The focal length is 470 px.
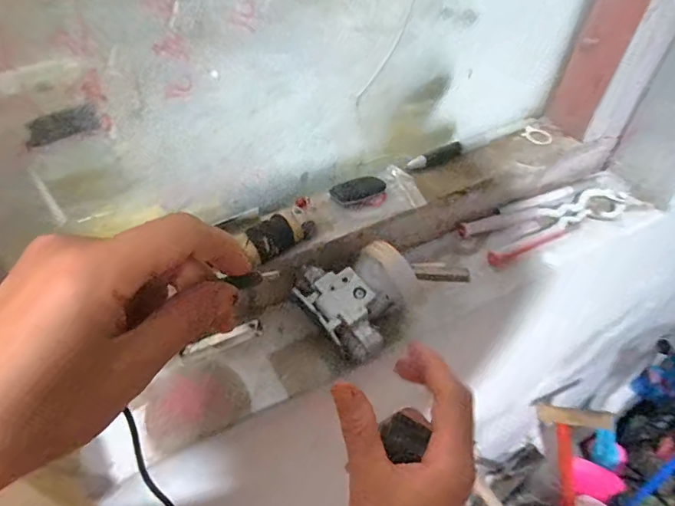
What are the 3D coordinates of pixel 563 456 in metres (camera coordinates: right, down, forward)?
(0.380, 0.342, 0.795)

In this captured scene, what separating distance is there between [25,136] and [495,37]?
313mm

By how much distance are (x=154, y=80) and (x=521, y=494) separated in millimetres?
1214

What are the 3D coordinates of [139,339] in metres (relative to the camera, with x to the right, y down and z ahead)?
(-0.075, 0.033, 0.180)

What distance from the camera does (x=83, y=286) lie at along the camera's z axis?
159 mm

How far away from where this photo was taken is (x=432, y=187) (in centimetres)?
37.2

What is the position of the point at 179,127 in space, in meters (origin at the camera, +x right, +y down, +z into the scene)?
(-0.090, -0.072, 0.270)

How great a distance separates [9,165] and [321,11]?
0.18 meters

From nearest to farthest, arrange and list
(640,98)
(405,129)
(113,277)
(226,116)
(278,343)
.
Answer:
(113,277) → (226,116) → (278,343) → (405,129) → (640,98)

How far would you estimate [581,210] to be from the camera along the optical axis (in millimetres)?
426

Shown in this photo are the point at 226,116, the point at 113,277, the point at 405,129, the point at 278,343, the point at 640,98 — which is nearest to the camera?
the point at 113,277

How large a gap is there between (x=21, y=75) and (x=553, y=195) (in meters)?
0.41

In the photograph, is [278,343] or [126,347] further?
[278,343]

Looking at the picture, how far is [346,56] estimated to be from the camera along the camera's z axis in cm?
29.8

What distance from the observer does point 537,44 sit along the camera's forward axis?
38.0 cm

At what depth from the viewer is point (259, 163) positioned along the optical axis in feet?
1.05

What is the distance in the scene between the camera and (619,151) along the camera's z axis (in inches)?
18.20

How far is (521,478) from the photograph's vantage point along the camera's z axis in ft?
3.65

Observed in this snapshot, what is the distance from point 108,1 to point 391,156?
0.22 metres

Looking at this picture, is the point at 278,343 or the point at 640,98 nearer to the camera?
the point at 278,343

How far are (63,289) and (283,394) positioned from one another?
18.1 centimetres

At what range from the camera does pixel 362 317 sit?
0.30 meters

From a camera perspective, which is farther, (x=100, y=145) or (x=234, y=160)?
(x=234, y=160)
